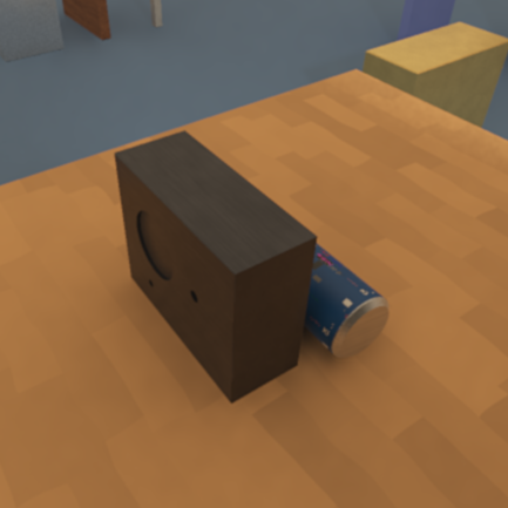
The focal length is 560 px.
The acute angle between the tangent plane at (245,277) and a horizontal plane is 89 degrees.
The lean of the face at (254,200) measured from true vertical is 90 degrees.
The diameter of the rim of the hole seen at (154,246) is 5 cm.
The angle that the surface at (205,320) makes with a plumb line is 0 degrees.
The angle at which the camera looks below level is 41 degrees.
